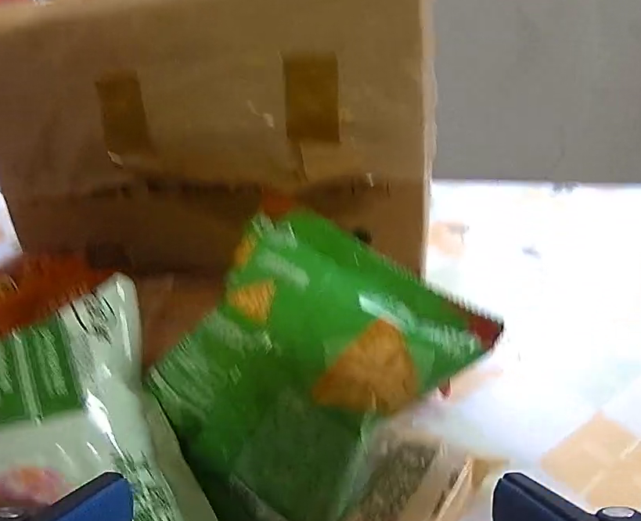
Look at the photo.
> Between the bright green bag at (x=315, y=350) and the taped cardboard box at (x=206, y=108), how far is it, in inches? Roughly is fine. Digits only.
6
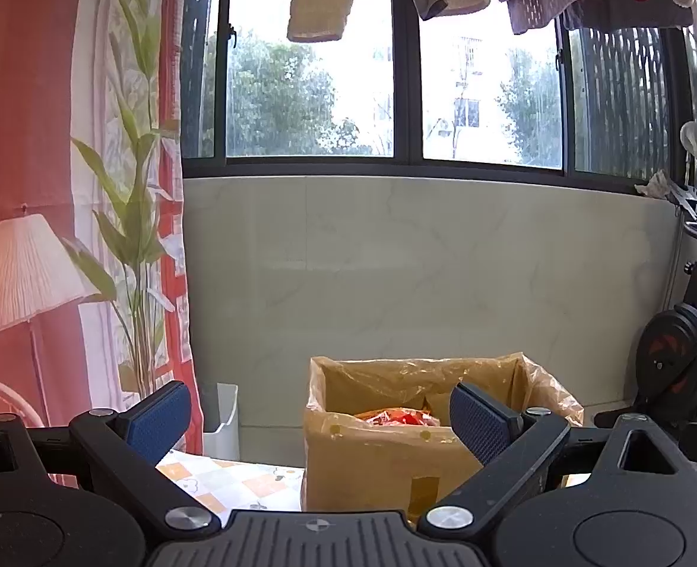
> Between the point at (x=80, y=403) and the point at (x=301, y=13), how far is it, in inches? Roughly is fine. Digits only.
48
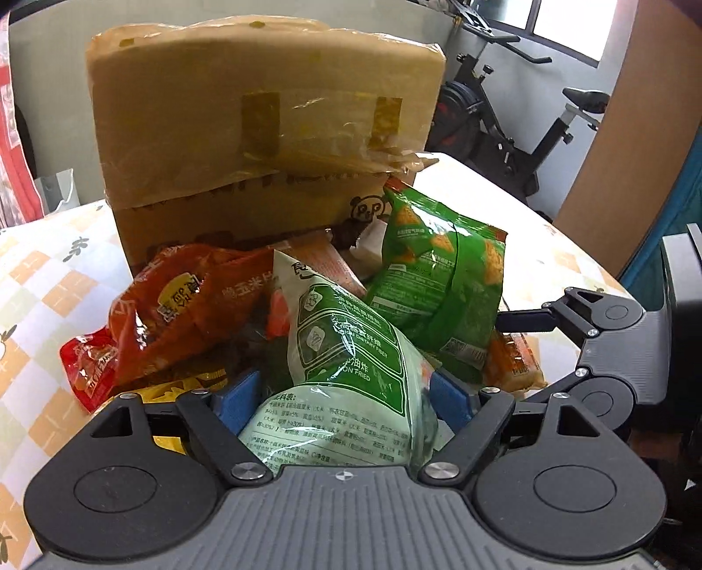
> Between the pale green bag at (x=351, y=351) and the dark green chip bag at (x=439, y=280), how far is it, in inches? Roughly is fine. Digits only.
5
